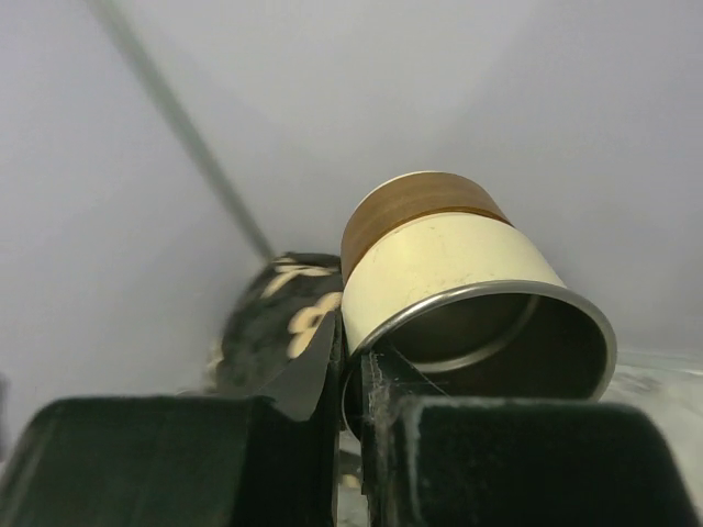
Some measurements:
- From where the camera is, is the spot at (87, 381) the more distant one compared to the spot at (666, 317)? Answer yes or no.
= yes
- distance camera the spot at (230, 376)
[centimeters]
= 80.6
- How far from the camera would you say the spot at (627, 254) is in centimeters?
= 60.3
